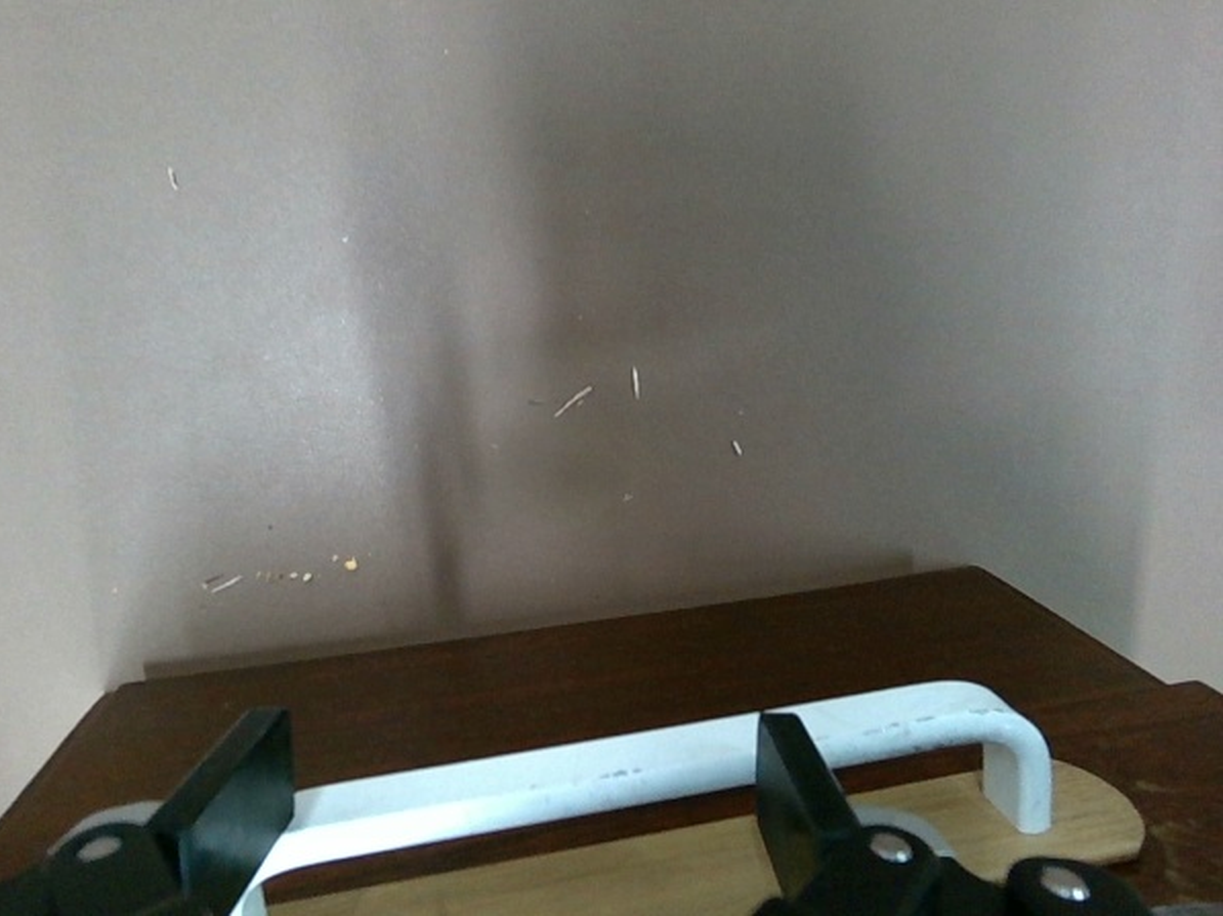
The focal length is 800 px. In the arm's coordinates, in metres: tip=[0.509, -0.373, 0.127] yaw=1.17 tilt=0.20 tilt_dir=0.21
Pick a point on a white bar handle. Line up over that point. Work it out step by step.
White bar handle: at (629, 769)
Going straight down, the gripper lands at: (502, 509)
Offset right in the image ≈ 0.022 m
Offset up in the image ≈ -0.008 m
Image right, in the arm's axes = (cos(yaw), sin(yaw)) = (cos(1.17), sin(1.17)) = (0.390, 0.921)
Image up, in the arm's axes = (-sin(yaw), cos(yaw)) = (-0.921, 0.390)
Move = offset right × image right + offset up × image up = 0.022 × (0.390, 0.921) + (-0.008) × (-0.921, 0.390) = (0.016, 0.017) m
New position = tip + move = (0.509, -0.373) + (0.016, 0.017) = (0.525, -0.356) m
Length of the move = √(0.016² + 0.017²) = 0.023 m
Already lined up (within 0.02 m)? 0.023 ≥ 0.02, so no
